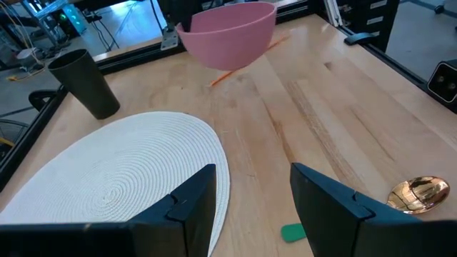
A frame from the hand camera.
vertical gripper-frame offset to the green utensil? 14 cm down
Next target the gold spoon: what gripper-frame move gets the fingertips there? 19 cm right, 9 cm down, 11 cm forward
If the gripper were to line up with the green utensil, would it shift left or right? right
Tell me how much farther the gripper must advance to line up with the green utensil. 11 cm
